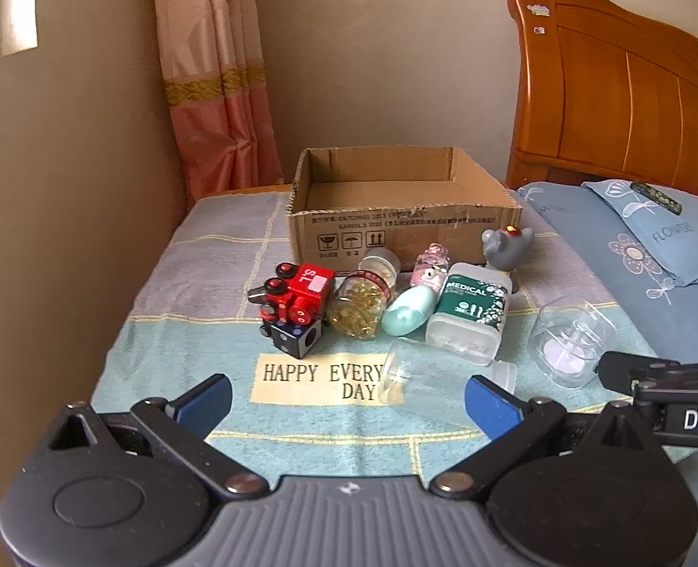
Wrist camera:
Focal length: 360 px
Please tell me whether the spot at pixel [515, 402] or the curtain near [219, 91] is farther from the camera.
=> curtain near [219, 91]
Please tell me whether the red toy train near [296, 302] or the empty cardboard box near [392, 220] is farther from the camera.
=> empty cardboard box
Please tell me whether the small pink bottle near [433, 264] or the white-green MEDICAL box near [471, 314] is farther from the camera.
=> small pink bottle
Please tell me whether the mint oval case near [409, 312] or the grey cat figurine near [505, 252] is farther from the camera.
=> grey cat figurine
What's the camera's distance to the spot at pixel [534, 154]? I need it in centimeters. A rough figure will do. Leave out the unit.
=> 83
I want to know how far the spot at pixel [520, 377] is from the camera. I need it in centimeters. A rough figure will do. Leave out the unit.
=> 27
